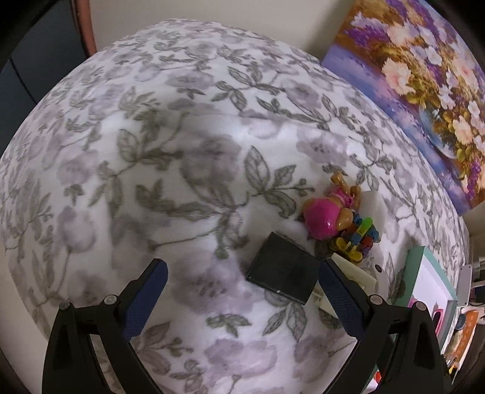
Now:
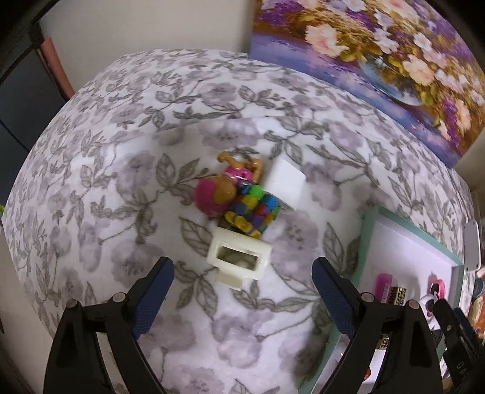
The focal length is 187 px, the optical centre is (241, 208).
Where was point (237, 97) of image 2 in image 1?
[322, 106]
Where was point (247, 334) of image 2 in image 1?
[323, 351]
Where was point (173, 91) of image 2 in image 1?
[251, 74]
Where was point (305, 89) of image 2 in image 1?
[373, 117]
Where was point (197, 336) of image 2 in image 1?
[278, 360]
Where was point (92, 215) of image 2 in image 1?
[138, 204]
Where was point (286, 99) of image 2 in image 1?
[361, 123]
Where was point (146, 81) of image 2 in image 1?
[212, 51]
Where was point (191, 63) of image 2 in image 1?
[263, 49]
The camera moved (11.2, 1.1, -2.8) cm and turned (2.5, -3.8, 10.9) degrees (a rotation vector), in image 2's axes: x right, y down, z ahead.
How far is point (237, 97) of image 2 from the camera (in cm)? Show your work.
In image 1: (322, 106)
Lens distortion: too large to triangulate
Depth ≈ 25.9 cm
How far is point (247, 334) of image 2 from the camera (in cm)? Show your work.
In image 1: (323, 351)
Lens distortion: too large to triangulate
Depth ≈ 15.0 cm
